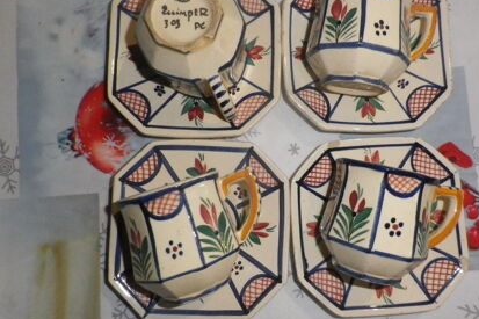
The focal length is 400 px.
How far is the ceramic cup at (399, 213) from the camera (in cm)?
29.5
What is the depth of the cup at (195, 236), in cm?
28.9
